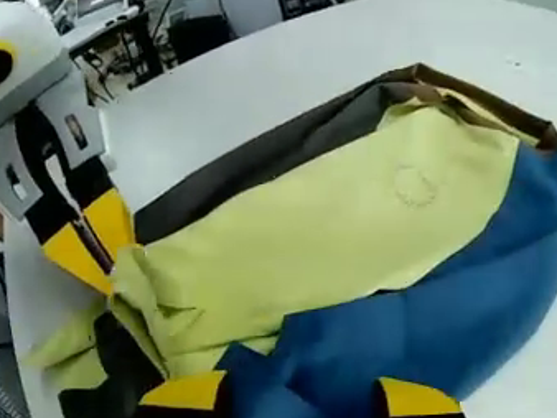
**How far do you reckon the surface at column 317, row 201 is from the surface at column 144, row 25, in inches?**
28.5 inches

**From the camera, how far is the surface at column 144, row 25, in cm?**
69.1 centimetres

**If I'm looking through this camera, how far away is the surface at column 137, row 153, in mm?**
341 millimetres

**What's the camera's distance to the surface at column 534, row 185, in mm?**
185 millimetres

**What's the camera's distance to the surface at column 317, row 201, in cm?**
21.7 centimetres

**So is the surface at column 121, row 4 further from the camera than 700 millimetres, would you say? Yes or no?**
no

